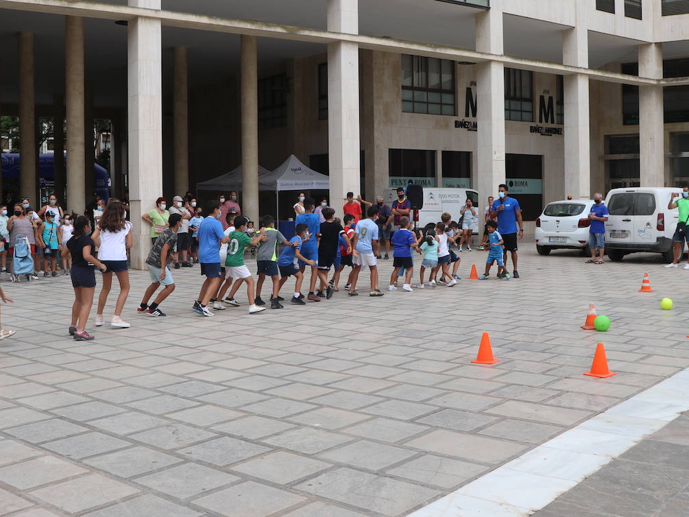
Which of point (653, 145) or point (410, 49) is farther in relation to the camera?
point (653, 145)

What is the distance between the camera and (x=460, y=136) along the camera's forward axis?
30.6 metres

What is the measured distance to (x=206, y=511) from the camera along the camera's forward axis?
411cm

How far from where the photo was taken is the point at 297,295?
42.0ft

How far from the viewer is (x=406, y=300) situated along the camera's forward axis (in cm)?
1294

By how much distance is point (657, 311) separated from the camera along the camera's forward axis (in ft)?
35.9

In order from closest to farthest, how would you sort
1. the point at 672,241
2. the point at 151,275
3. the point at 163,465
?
the point at 163,465 → the point at 151,275 → the point at 672,241

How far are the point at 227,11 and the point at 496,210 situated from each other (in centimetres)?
1105

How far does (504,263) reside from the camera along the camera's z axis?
15.9 meters

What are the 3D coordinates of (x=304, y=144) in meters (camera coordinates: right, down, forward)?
(-1.53, -4.35, 30.38)

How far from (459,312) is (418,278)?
17.9 ft

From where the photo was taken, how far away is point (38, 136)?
47.4 meters

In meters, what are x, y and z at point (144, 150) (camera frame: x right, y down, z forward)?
(-4.67, -2.53, 18.86)

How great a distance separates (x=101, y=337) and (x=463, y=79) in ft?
76.8

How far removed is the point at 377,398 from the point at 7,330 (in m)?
5.41

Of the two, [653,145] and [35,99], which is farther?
[35,99]

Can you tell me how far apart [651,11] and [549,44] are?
4.09 m

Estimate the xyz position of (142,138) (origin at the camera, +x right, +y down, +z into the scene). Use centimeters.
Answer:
(-473, -282, 1890)

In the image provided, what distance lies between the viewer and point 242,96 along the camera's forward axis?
88.5 ft

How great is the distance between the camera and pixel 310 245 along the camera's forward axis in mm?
12885

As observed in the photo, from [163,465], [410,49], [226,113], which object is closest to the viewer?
[163,465]

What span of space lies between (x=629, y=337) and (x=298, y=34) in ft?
49.0

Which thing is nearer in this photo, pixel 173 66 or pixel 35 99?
pixel 173 66
